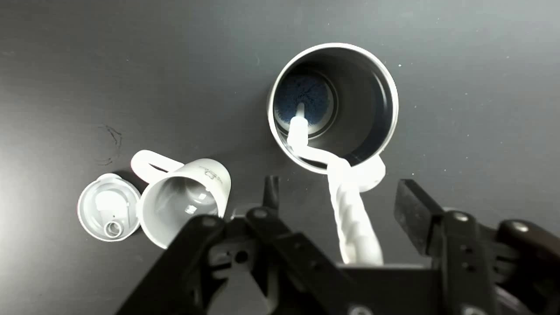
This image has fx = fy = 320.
In this image, is the point at 460,219 over 6cm away from the camera? (Y/N)
Y
Estimate how far from the lens the point at 169,186 is. Measure in centimetres.
Approximately 37.3cm.
Taking 90cm as the threshold, is the point at 257,302 beyond it from the camera? (Y/N)
N
More than 20cm between the camera and the point at 92,233? (Y/N)
Y
Distance of the point at 290,218 from the lens (centimetres)?
Approximately 46.7cm.
Looking at this photo, what's the depth of the point at 122,101 (centimetres)?
The depth is 43.0cm.
